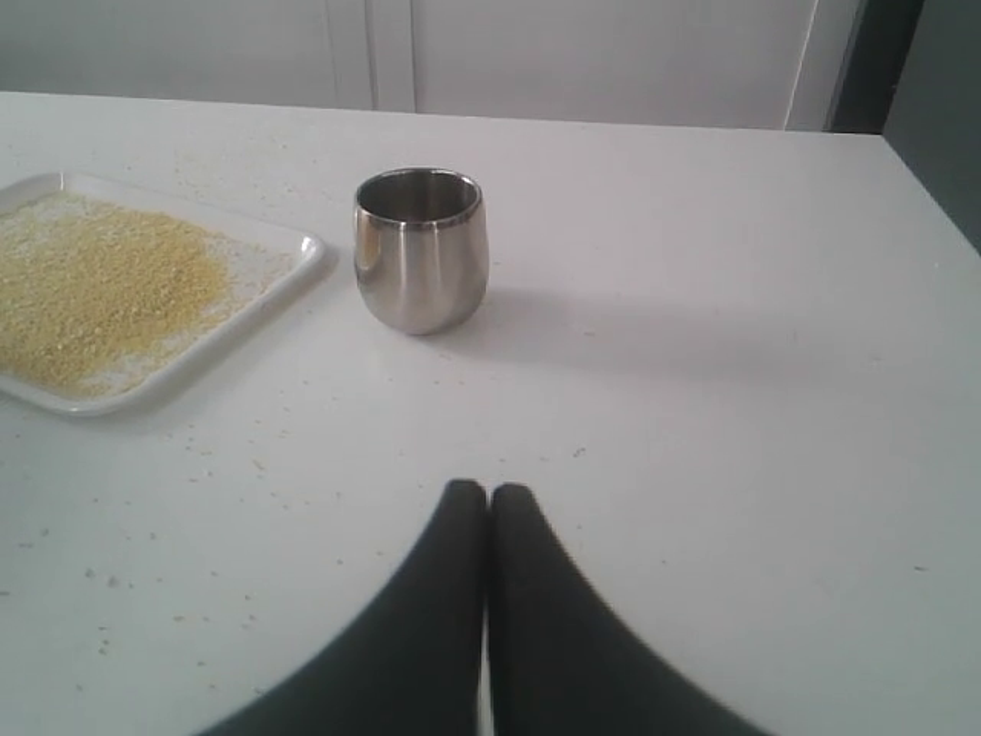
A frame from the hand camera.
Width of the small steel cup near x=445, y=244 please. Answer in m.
The estimated width of the small steel cup near x=445, y=244 is 0.079m.
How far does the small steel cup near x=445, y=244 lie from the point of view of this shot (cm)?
Seen from the camera, the small steel cup near x=445, y=244 lies at a depth of 42.4cm.
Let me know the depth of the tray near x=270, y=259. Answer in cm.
Seen from the camera, the tray near x=270, y=259 lies at a depth of 53.1cm.
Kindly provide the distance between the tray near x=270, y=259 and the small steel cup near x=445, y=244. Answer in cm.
From the tray near x=270, y=259 to the small steel cup near x=445, y=244 it is 16.7cm.
